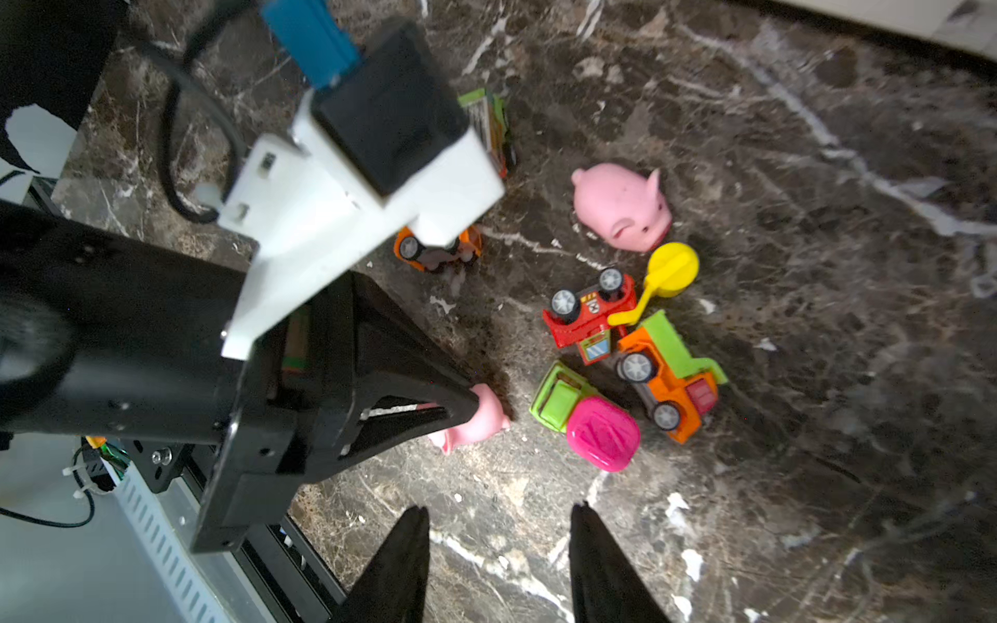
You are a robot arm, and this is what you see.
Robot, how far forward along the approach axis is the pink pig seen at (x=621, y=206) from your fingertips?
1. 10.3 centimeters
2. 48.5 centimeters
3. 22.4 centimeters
1
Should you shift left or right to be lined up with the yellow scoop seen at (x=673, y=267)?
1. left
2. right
2
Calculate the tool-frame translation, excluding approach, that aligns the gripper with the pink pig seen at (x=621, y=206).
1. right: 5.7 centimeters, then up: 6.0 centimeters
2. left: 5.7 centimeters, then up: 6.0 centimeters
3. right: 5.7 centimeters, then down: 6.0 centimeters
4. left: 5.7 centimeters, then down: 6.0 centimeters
1
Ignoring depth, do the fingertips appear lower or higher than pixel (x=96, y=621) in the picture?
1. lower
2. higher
2
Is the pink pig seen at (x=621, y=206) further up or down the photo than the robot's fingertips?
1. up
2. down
1
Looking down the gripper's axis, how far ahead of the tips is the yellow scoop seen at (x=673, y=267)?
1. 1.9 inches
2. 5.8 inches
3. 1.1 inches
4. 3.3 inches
4
